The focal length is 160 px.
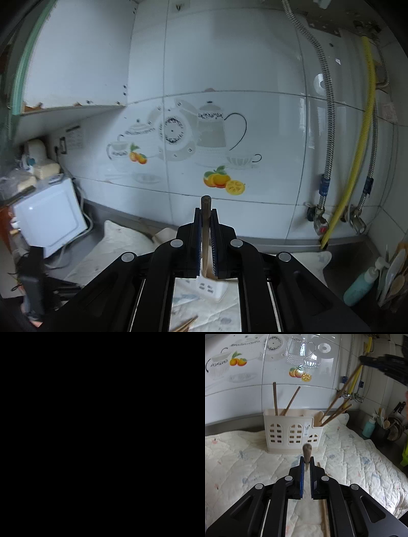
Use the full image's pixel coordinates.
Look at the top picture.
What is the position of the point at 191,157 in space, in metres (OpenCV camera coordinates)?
(-0.029, -0.037, 0.371)

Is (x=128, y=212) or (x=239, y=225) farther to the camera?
(x=128, y=212)

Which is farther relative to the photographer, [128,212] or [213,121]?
[128,212]

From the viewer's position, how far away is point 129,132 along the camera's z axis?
0.402m

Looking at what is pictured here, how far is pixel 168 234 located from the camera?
0.384 m

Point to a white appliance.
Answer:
(51,217)

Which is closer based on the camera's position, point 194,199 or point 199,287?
point 199,287

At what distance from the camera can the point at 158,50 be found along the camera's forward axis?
0.306 m

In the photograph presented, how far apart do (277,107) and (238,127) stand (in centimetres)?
9.6

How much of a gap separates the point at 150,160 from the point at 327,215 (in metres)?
0.500

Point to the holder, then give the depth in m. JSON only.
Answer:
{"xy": [210, 287], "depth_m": 0.282}

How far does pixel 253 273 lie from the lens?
0.052 meters

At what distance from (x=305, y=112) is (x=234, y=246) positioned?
1.059ft

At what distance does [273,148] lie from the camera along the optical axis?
30.9 centimetres

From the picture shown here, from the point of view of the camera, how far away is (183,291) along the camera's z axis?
32.9 cm

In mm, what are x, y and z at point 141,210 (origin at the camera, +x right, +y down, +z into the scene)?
(-200, 118, 477)

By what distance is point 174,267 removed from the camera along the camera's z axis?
6.3 cm

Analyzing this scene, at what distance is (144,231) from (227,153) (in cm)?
36.3

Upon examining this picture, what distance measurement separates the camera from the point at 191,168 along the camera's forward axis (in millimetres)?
379
